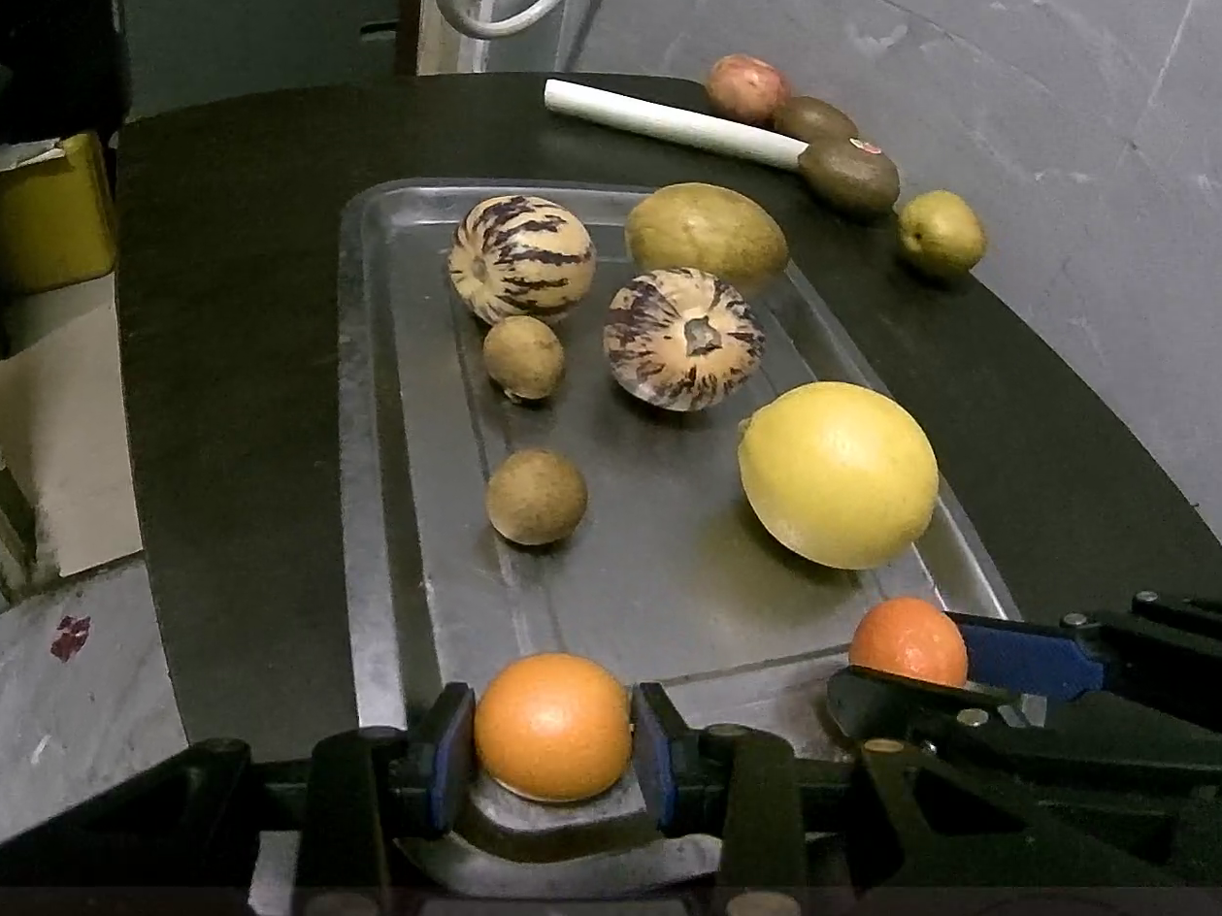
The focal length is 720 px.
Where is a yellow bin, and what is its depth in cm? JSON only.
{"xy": [45, 212], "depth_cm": 114.4}
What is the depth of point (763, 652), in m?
0.203
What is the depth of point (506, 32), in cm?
58.8
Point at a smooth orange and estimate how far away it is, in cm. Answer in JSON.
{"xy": [553, 725], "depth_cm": 14.0}
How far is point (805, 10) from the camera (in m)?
0.426
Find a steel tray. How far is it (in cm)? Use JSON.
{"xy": [390, 455], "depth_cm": 22.1}
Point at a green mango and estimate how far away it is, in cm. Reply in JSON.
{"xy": [707, 236], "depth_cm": 26.3}
